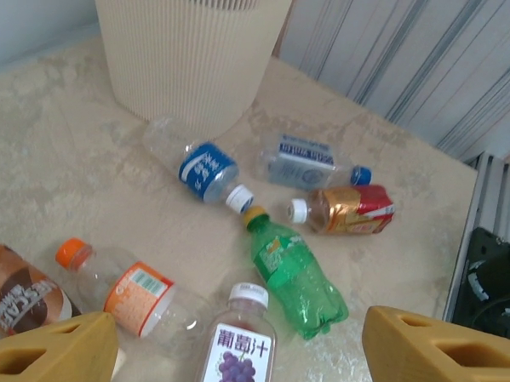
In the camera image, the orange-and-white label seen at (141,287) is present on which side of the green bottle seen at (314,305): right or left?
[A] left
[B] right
[A]

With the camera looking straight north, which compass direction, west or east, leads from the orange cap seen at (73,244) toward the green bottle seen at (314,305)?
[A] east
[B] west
[A]

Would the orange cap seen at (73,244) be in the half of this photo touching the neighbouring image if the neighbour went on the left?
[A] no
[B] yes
[B]

